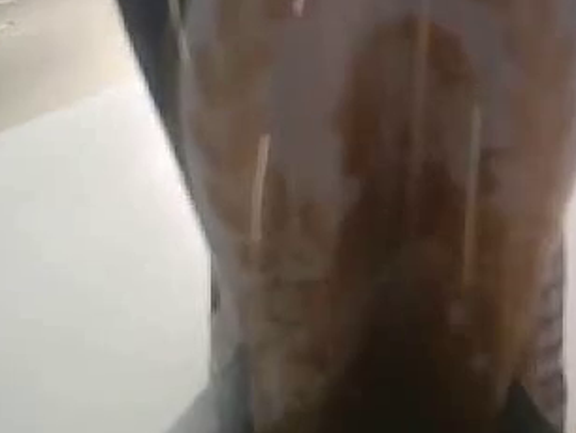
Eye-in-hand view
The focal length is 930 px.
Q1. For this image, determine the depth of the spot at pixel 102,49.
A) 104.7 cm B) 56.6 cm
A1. A

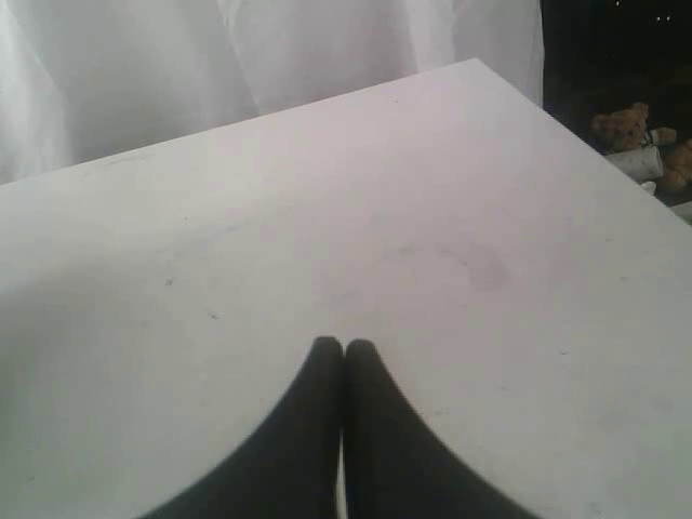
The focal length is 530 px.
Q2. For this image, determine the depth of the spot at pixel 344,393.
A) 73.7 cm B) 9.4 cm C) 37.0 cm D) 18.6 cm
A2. B

